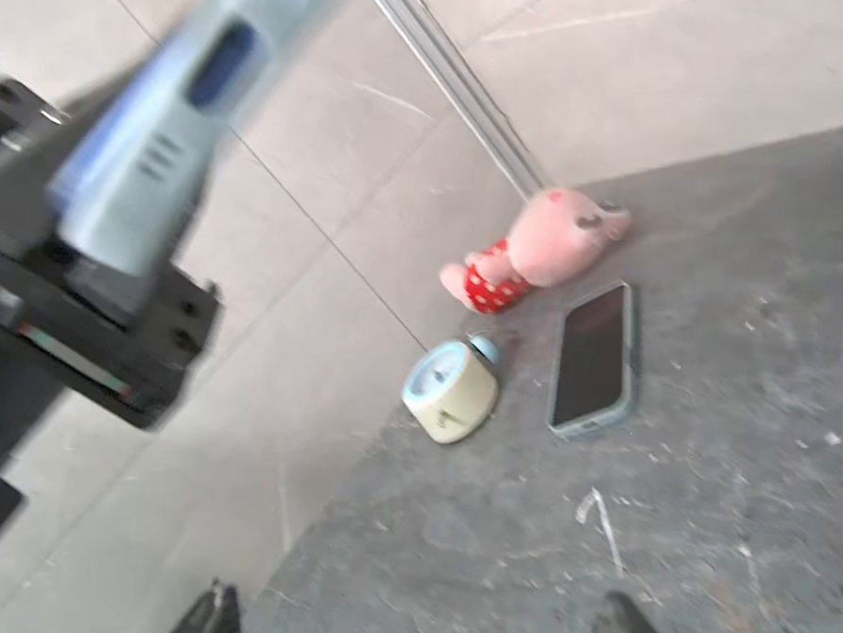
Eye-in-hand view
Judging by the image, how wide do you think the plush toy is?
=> 7.5 cm
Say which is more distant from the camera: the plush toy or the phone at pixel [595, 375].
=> the plush toy
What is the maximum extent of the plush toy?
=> 18.1 cm
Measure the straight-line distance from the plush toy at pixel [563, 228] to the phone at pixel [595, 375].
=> 16.4 cm
